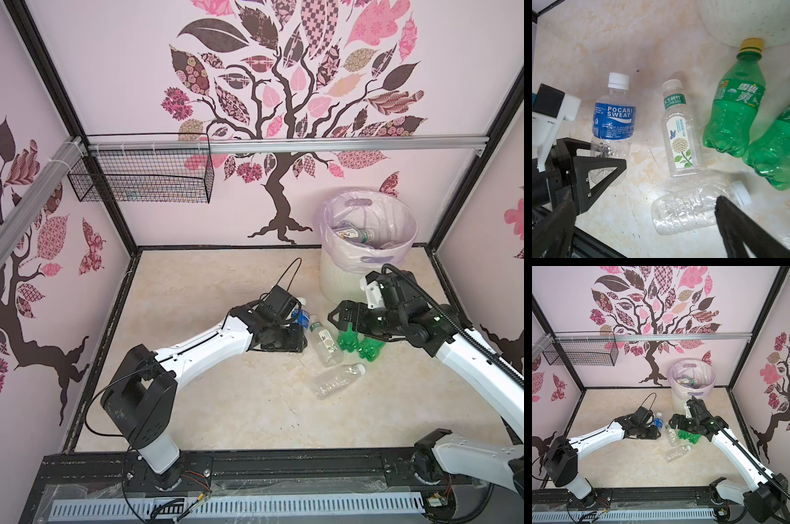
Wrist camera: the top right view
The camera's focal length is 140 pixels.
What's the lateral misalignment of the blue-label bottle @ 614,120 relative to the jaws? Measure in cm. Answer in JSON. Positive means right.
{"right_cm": -3.9}
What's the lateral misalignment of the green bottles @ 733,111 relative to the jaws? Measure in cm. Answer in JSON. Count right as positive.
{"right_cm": 12.4}
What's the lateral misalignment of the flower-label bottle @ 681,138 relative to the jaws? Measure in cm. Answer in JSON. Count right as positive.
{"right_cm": 6.0}
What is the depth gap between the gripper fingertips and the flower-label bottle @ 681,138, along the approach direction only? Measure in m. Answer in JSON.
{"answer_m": 0.133}
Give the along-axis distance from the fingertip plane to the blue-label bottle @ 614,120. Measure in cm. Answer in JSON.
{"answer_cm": 11.5}
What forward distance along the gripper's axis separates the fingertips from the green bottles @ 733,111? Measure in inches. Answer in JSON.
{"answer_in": 4.8}
